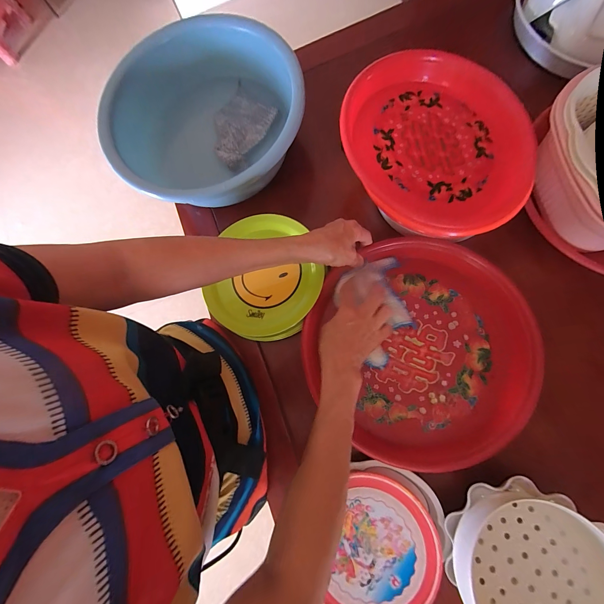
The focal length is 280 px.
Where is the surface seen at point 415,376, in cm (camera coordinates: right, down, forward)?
(16.9, 11.1, 41.8)

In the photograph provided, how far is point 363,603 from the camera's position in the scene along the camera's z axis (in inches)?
13.65

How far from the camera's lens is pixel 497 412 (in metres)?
0.386

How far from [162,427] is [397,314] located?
334 millimetres

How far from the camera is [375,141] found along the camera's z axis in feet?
1.236

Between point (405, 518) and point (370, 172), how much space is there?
17.32 inches

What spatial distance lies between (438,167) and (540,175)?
178 millimetres

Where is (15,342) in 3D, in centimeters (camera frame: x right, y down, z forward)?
(-18.7, 2.7, 18.3)

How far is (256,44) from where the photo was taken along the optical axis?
43.8 cm

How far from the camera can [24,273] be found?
0.730ft

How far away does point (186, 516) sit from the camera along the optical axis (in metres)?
0.224

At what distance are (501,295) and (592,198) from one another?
158 mm

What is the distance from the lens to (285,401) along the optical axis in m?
0.717

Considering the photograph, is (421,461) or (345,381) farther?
(421,461)

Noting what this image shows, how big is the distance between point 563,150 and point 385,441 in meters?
0.447

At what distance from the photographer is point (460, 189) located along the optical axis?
1.244 ft

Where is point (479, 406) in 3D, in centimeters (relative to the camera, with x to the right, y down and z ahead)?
(25.3, 14.8, 39.9)

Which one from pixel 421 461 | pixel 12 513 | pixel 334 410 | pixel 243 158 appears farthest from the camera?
pixel 243 158

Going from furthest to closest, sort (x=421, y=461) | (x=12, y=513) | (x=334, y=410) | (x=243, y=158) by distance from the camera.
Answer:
(x=243, y=158) → (x=421, y=461) → (x=334, y=410) → (x=12, y=513)

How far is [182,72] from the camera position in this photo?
48.8 centimetres

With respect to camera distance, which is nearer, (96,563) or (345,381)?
(96,563)

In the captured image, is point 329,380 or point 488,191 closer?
point 329,380

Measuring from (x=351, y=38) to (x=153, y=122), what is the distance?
1.373 ft
